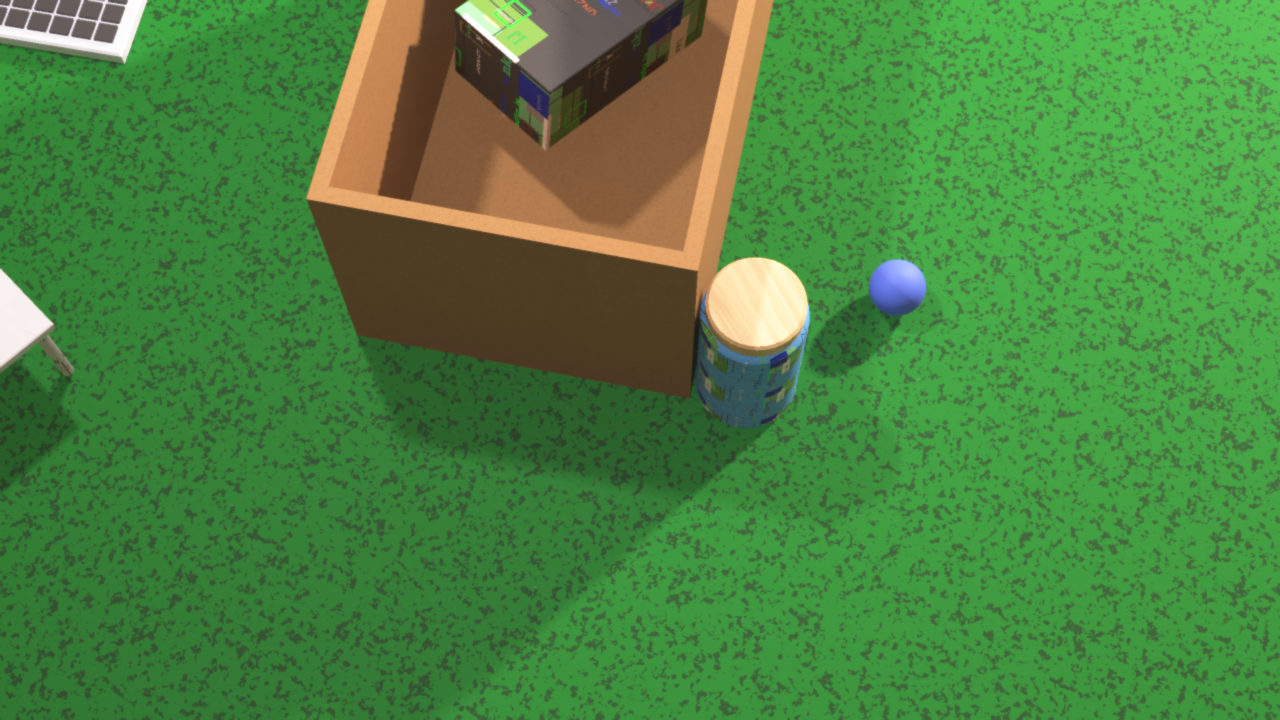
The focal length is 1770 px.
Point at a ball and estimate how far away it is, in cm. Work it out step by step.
Pixel: (897, 287)
Edge pixels: (869, 288), (925, 288)
Apparent size = 925 - 869 = 56 px
Real size ≈ 4.2 cm
Distance = focal length * real size / apparent size = 1770 * 4.2 / 56 = 132.8 cm
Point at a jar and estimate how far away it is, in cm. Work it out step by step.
Pixel: (751, 342)
Edge pixels: (699, 337), (803, 348)
Apparent size = sqrt((803 - 699)^2 + (348 - 337)^2) = 105 px
Real size ≈ 7.1 cm
Distance = focal length * real size / apparent size = 1770 * 7.1 / 105 = 119.7 cm
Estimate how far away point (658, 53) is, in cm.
135.6
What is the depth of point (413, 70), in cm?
133.0
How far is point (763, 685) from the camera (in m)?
1.251
